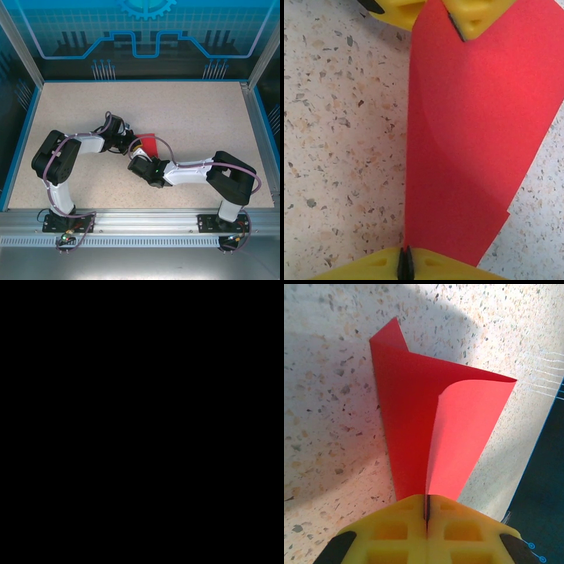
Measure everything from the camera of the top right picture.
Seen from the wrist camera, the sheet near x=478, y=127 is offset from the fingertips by 1.4 inches to the right.
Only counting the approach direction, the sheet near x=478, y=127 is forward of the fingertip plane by 2.3 inches.
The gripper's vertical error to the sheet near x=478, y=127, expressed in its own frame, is 1.0 inches up.
